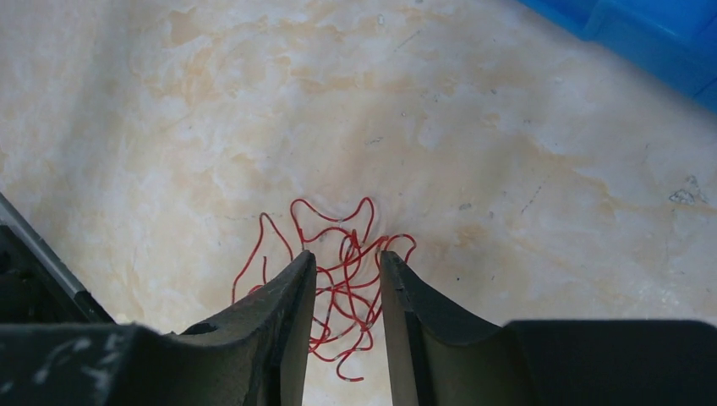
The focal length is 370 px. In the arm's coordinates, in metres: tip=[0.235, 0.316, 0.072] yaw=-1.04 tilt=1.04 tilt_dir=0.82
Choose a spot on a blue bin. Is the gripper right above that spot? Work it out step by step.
Blue bin: pixel (658, 31)
Spot straight below the gripper: (395, 252)
Error right in the image: about 0.106 m
Error up in the image: about 0.070 m
Image right, in the arm's axes = (cos(yaw), sin(yaw)) = (cos(-1.04), sin(-1.04)) = (0.506, -0.862)
Image up, in the arm's axes = (-sin(yaw), cos(yaw)) = (0.862, 0.506)
Move = error right * image right + error up * image up = 0.106 * (0.506, -0.862) + 0.070 * (0.862, 0.506) = (0.114, -0.056) m
Goal = tip + move = (0.235, 0.316) + (0.114, -0.056) = (0.349, 0.260) m
Length of the move = sqrt(0.114^2 + (-0.056)^2) = 0.127 m
Lined up (within 0.02 m)? 0.127 >= 0.02, so no
